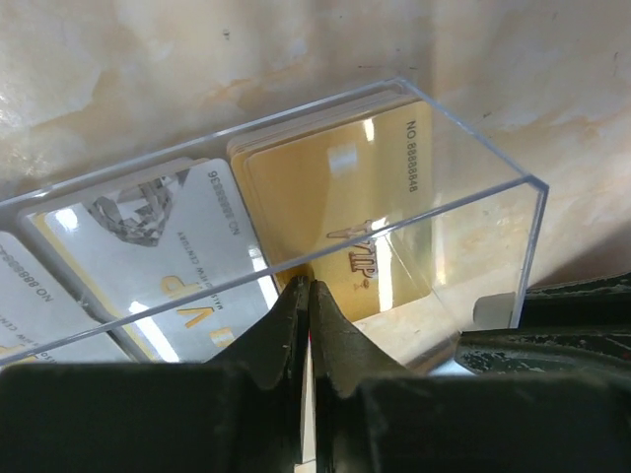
<question>Which of the surface at x=543, y=334 and the surface at x=435, y=83 is at the greater distance from the camera?</question>
<answer>The surface at x=435, y=83.</answer>
<question>What is the distance between the camera and the surface at x=539, y=48? Answer in meters.</question>
<answer>Approx. 0.138m.</answer>
<question>Tell me how far into the scene the surface at x=587, y=140 sits, measured from the camera. Answer in meters.</question>
<answer>Approx. 0.170m.</answer>
